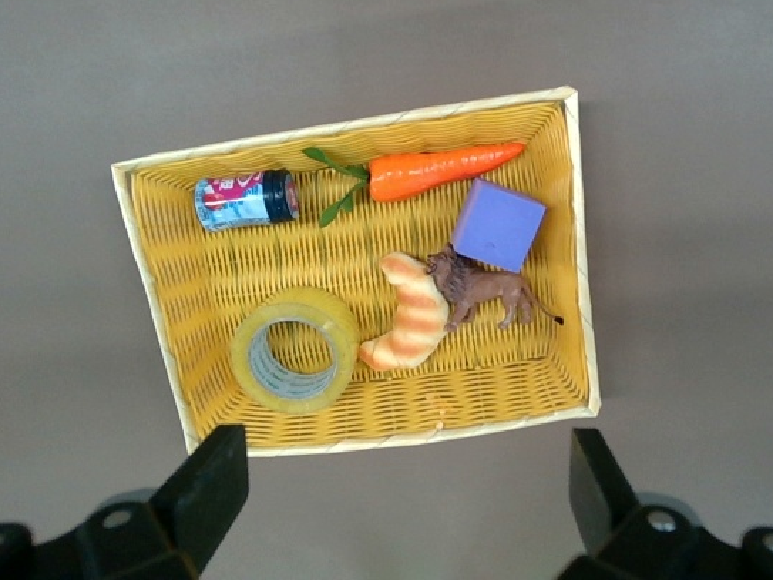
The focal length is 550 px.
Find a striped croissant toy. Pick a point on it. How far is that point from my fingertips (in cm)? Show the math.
Where the fingertips would meet: pixel (414, 440), depth ≈ 16.4 cm
Striped croissant toy: pixel (423, 309), depth ≈ 51.0 cm
Ahead = object depth - fingertip depth = 51.0 - 16.4 = 34.6 cm
Right of the fingertips ≈ -1.4 cm
Down from the fingertips ≈ 0.5 cm
Straight-line distance = √(ahead² + right² + down²) = √(34.6² + (-1.4)² + 0.5²) = 34.6 cm
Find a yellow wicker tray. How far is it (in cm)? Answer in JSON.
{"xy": [490, 379], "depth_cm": 53.9}
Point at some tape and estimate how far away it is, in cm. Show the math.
Location: (284, 391)
Opposite edges: (252, 397), (344, 305)
Size in pixels = √((344 - 252)² + (397 - 305)²) = 130 px
Physical size ≈ 12.1 cm
Distance = focal length × physical size / size in pixels = 550 × 12.1 / 130 = 51.2 cm
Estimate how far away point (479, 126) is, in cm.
47.1
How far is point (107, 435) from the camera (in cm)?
57.4
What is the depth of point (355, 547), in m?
0.598
